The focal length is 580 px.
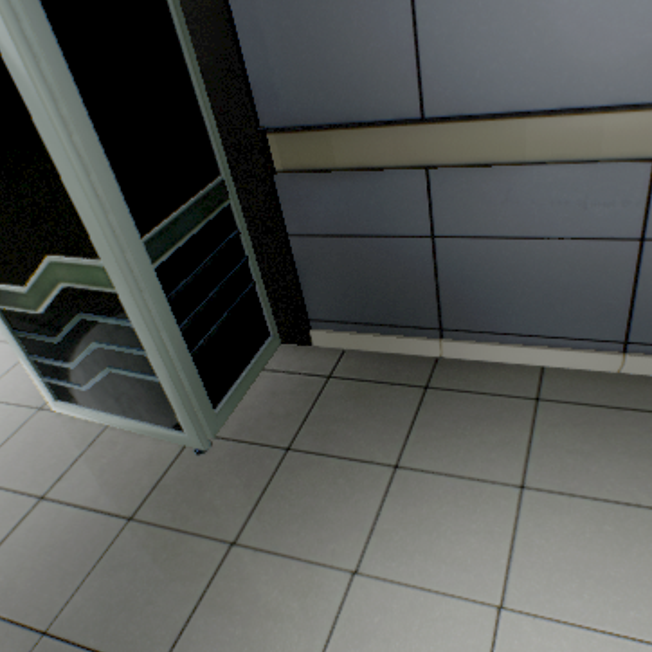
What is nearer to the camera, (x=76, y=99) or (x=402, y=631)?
(x=402, y=631)

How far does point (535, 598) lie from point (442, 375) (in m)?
1.17

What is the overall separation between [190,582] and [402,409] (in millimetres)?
1143

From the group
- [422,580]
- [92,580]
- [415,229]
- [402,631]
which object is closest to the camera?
[402,631]

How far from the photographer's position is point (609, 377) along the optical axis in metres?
2.50

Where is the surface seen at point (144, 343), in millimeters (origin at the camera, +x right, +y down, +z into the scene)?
(-706, 77, 2298)

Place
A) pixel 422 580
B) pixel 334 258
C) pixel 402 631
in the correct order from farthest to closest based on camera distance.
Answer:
pixel 334 258
pixel 422 580
pixel 402 631

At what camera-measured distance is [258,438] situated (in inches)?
103

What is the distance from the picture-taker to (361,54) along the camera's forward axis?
2.20 m

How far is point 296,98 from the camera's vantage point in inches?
94.3

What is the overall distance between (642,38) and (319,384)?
187 cm

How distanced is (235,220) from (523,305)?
1.39 metres

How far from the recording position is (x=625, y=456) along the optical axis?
213 centimetres

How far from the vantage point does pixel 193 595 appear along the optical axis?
6.59 feet

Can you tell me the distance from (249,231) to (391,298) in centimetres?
76

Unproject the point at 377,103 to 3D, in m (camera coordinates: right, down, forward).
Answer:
(0.20, -0.84, 2.28)

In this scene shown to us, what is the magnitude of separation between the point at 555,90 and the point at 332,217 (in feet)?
3.40

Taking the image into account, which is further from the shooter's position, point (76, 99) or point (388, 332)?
point (388, 332)

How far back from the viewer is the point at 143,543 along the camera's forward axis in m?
2.25

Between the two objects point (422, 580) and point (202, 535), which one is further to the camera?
point (202, 535)

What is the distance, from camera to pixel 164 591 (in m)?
2.04

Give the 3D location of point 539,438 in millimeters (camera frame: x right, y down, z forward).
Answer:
(876, 466, 2291)

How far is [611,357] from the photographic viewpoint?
2485 millimetres
